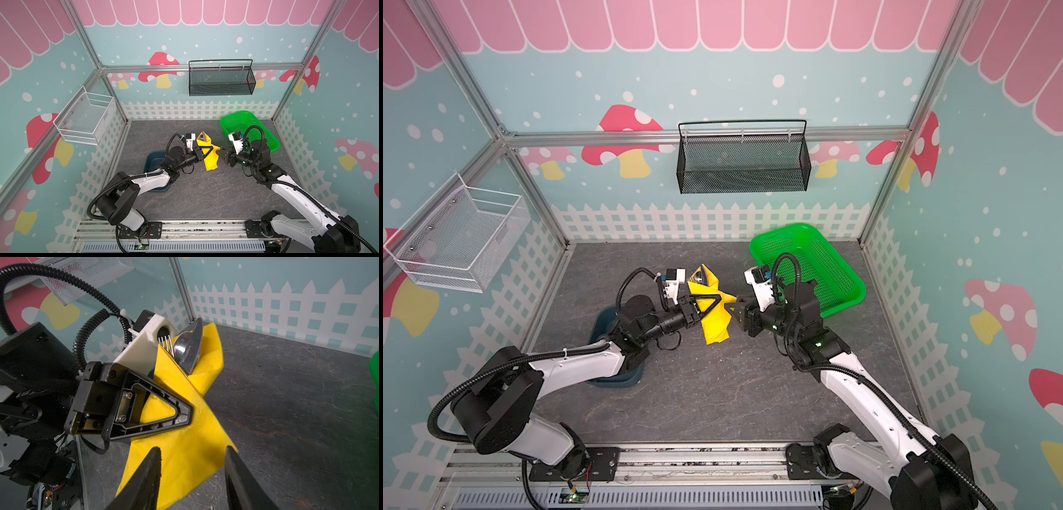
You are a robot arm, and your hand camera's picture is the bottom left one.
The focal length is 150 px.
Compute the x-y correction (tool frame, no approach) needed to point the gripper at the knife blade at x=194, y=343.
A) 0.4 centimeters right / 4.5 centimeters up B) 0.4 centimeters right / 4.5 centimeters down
A
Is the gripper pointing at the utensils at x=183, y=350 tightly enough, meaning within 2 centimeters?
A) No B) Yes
A
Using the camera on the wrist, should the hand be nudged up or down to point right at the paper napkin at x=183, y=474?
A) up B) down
B
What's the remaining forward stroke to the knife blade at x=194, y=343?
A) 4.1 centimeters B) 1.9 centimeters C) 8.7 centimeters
C
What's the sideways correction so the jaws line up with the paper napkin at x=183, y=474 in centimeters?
0.6 centimeters left
